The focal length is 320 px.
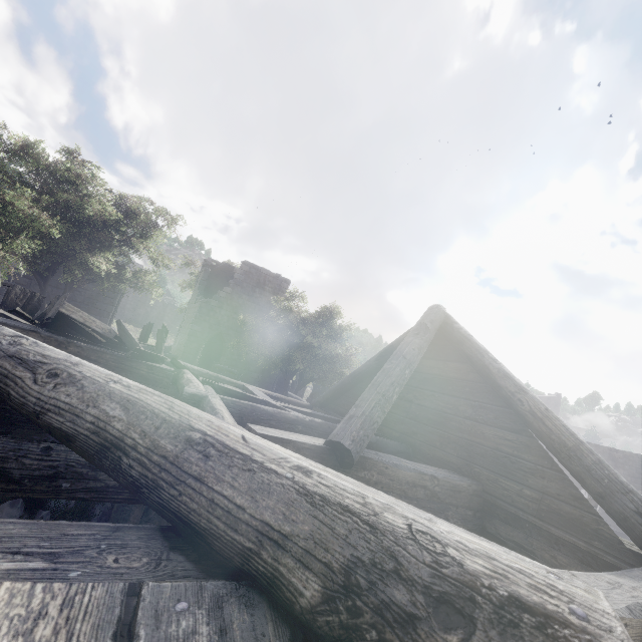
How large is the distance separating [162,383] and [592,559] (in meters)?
7.40

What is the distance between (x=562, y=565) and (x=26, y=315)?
1002 cm

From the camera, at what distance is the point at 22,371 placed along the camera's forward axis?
1.92 meters

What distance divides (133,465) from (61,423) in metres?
0.60

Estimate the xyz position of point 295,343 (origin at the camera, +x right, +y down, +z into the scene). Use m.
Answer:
(-1.43, 1.26, 17.98)

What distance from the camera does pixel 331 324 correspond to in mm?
18859

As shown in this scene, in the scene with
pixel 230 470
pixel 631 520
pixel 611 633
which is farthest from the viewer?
pixel 631 520

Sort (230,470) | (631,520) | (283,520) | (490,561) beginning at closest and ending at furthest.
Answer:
1. (490,561)
2. (283,520)
3. (230,470)
4. (631,520)

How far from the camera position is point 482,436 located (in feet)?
18.5

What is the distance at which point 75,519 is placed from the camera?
20.5 feet

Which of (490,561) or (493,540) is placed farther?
(493,540)

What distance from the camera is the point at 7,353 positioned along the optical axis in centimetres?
212

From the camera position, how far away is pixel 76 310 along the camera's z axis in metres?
6.16

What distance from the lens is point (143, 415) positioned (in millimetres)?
1437

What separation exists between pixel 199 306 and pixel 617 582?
909 inches

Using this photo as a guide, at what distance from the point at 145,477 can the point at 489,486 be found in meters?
5.63

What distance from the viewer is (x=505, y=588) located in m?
0.78

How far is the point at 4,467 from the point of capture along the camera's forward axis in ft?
8.13

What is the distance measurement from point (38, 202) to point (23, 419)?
12.7 meters

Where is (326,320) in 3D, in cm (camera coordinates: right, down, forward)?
(33, -3, 1944)

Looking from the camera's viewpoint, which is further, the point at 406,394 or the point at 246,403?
the point at 406,394

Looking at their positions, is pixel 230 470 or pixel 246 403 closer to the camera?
pixel 230 470

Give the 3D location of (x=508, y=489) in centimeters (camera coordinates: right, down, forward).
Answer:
(290, 260, 497)
